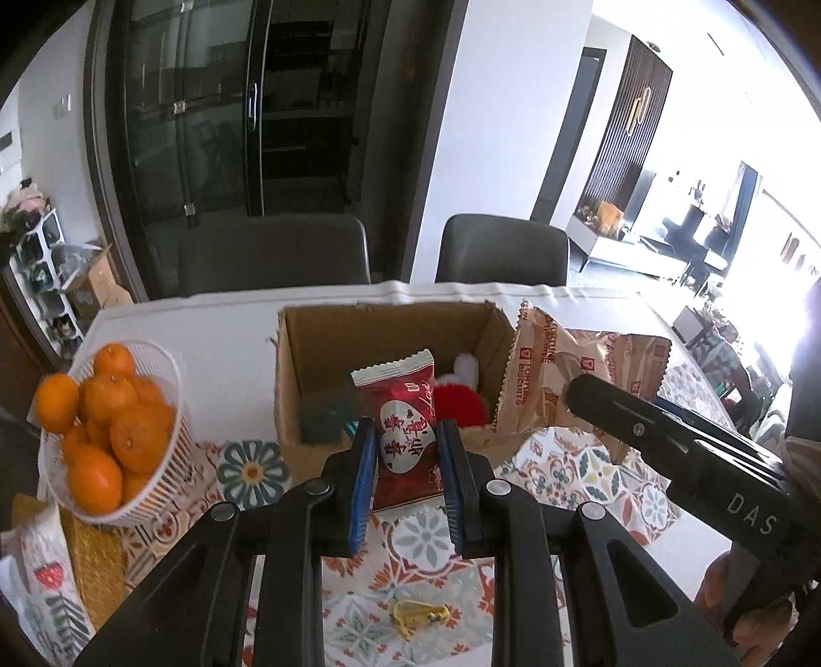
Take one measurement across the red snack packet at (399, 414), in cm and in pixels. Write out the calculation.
True size ≈ 5.7 cm
Endpoints: (391, 362), (414, 501)
Size in the image = √((414 − 391)² + (501 − 362)²) = 141 px
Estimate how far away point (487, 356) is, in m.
0.37
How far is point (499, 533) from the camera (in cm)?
6.6
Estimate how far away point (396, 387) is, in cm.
11.8
